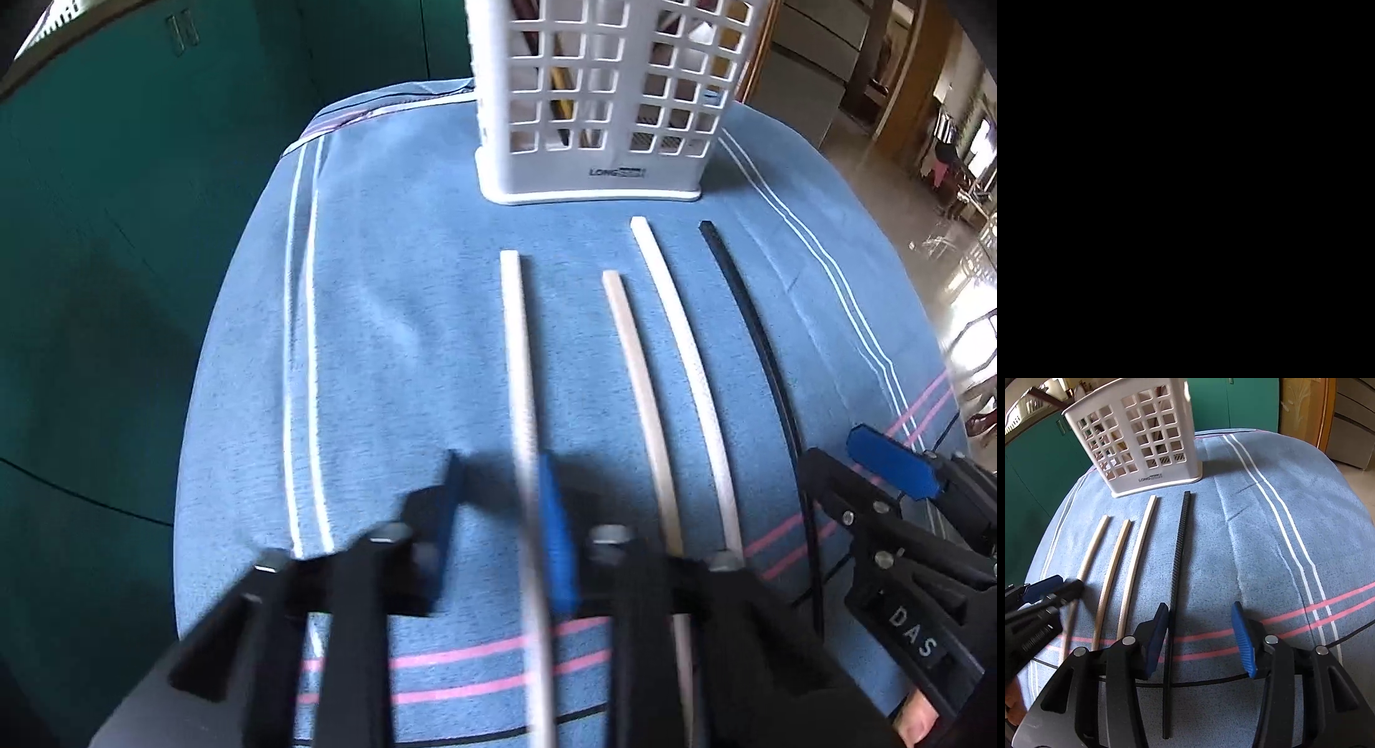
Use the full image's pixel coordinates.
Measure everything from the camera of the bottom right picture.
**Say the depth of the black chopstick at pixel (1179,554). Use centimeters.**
16.1 cm

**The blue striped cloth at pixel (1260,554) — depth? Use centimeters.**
14.6 cm

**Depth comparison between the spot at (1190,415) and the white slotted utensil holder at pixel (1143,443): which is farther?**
the white slotted utensil holder at pixel (1143,443)

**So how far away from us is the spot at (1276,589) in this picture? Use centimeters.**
12.8 cm

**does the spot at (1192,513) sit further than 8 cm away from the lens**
yes

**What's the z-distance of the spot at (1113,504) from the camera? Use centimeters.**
22.6 cm

